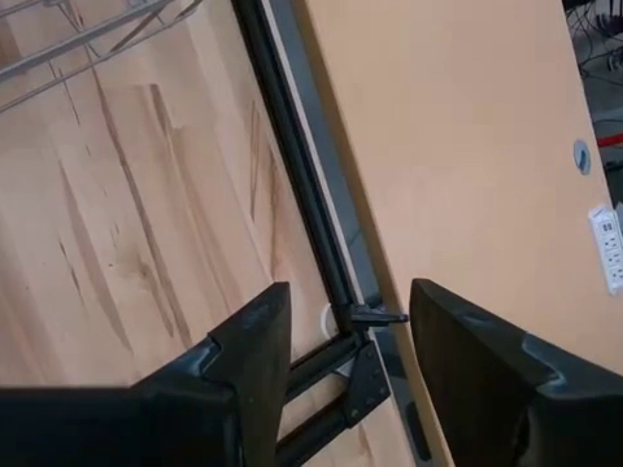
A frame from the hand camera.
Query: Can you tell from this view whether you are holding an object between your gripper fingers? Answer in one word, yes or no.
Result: No
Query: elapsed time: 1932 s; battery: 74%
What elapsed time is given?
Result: 1932 s
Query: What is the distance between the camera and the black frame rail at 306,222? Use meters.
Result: 0.42 m from the camera.
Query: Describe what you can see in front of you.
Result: My two dark gripper fingers are at the bottom of the view, above light wooden surfaces. A black frame rail runs between a wood-grained surface on the left and a plain tan board on the right. There is a metal wire rack at the upper left, and a white power strip and some cables at the right.
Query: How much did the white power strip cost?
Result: I can't tell the power strip's price from this photo.
